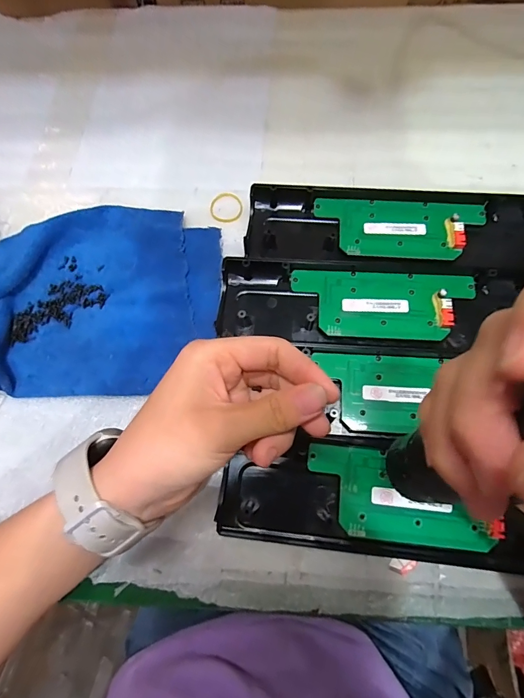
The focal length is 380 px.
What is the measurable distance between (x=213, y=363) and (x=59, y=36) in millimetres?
480

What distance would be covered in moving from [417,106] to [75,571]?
460mm

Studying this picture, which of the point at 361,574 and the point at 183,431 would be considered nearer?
the point at 183,431

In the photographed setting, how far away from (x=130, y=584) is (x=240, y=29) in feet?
1.769

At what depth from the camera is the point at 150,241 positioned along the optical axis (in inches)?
12.35

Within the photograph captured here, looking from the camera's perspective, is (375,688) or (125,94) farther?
(125,94)

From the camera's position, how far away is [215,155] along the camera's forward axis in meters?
0.351

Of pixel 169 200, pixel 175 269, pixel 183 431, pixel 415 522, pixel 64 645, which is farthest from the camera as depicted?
pixel 64 645

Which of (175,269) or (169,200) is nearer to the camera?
(175,269)

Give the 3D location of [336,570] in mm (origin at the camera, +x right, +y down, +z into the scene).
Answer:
(47, 140, 241)

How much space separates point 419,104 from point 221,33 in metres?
0.234

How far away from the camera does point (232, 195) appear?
34.0 cm

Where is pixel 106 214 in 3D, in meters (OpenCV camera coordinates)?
(-0.134, -0.116, 0.327)

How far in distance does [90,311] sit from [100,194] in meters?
0.120

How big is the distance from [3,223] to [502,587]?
0.471 m

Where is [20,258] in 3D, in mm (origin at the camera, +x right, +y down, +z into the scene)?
(-193, -73, 304)

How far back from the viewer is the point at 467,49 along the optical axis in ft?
1.219

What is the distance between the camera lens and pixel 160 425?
185 millimetres

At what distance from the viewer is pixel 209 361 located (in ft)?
0.640

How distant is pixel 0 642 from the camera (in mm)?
204

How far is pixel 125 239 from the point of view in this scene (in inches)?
12.67

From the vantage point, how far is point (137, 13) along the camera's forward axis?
1.455 feet

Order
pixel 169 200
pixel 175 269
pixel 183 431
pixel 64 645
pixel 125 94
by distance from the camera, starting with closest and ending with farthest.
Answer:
pixel 183 431 → pixel 175 269 → pixel 169 200 → pixel 125 94 → pixel 64 645
